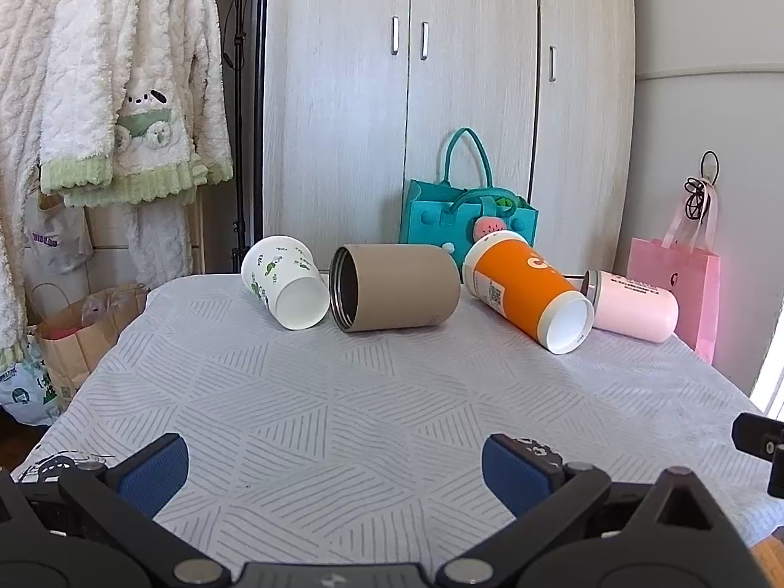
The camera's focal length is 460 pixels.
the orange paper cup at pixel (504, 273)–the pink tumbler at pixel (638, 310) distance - 6.2 inches
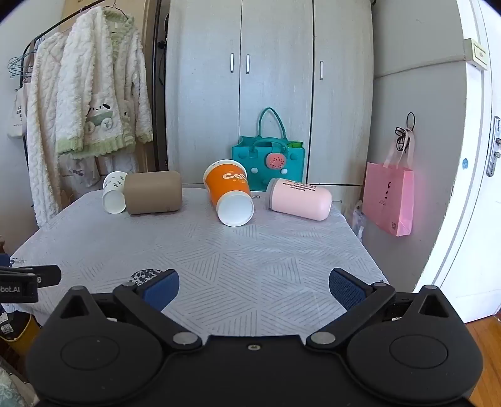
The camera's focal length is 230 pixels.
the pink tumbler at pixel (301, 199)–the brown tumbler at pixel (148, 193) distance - 10.3 inches
